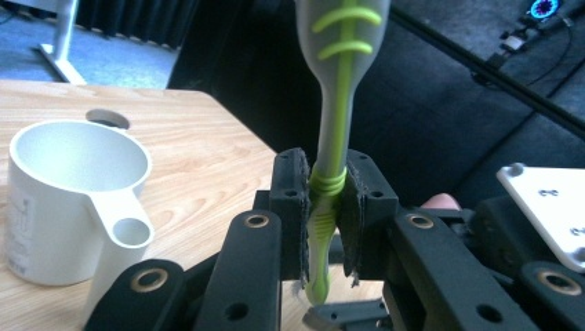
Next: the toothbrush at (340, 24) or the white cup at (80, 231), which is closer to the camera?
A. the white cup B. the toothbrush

B

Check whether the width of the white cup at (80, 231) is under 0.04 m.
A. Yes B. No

B

